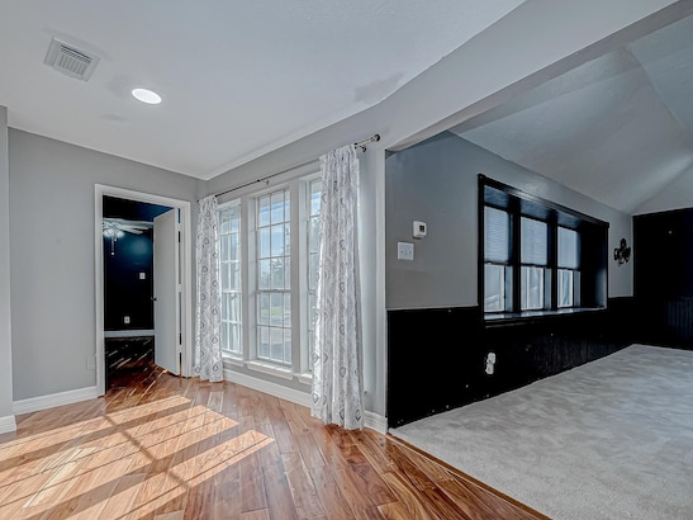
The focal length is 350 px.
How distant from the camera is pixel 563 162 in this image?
4.13 metres

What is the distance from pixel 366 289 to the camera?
9.03 feet

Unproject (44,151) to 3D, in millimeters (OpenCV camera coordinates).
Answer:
(-2888, -1037, 3203)

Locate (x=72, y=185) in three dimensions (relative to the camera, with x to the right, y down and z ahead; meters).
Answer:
(-2.75, -0.75, 3.37)

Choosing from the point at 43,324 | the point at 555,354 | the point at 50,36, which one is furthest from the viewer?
the point at 555,354

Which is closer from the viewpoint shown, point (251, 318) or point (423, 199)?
point (423, 199)

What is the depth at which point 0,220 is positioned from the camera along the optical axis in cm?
262

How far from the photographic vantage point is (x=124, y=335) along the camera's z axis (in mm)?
7133

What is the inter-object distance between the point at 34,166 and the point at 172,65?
2.08 metres

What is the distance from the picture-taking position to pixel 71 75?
2253 mm

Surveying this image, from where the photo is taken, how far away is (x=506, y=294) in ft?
14.1

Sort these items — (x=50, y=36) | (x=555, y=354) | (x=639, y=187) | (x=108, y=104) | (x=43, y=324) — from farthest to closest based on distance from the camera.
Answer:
1. (x=639, y=187)
2. (x=555, y=354)
3. (x=43, y=324)
4. (x=108, y=104)
5. (x=50, y=36)

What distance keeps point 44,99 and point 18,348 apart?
2157 mm

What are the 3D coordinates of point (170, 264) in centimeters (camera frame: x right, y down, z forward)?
(-228, 6, 438)

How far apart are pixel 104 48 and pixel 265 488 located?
2715mm

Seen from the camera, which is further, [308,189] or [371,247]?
[308,189]

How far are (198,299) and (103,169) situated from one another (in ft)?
5.72

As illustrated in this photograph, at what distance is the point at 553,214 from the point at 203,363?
16.1 ft

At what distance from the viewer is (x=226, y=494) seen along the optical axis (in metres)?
1.84

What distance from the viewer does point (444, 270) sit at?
3090 mm

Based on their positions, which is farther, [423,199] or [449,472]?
[423,199]

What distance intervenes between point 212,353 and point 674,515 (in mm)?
3907

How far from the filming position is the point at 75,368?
3.32 m
